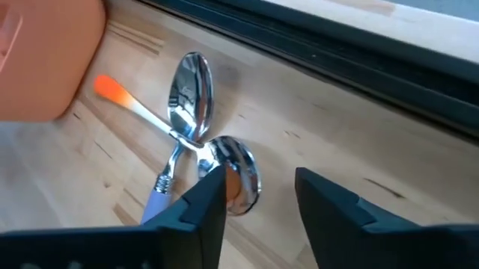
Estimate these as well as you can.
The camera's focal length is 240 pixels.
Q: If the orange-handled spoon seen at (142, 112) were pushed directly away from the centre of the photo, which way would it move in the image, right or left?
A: left
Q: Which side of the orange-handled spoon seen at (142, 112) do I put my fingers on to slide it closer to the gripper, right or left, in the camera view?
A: left
